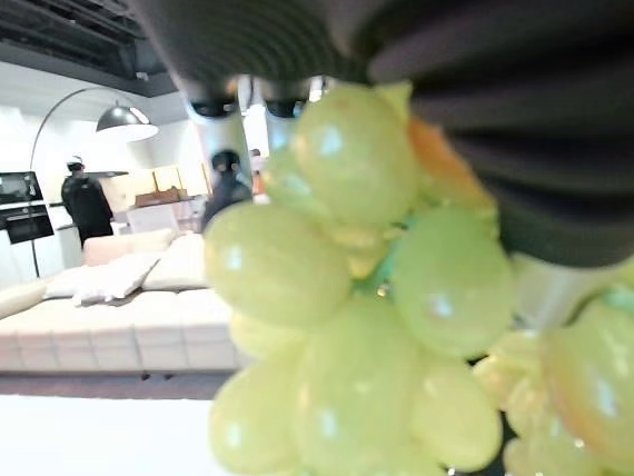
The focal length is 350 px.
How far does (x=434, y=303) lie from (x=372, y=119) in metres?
0.04

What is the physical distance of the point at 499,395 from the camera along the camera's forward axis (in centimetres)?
12.2

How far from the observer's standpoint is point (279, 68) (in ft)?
0.27

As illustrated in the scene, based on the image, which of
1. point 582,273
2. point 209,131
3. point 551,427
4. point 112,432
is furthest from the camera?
point 112,432

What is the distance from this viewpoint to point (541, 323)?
7.9cm

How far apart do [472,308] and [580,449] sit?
5.9 centimetres

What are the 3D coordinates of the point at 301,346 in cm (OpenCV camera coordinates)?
(-0.4, 2.6, 8.1)

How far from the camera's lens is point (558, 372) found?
3.17 inches

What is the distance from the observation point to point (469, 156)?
6.2 centimetres

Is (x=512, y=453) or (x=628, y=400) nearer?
(x=628, y=400)

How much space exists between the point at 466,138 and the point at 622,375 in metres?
0.06

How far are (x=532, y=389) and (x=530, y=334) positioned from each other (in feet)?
0.09

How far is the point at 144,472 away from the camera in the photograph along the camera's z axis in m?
1.19

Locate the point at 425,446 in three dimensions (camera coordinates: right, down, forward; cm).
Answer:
(2.5, 4.8, 7.7)

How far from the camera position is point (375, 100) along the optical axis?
78 millimetres

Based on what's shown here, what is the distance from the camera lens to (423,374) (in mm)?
76

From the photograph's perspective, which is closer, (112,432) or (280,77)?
(280,77)
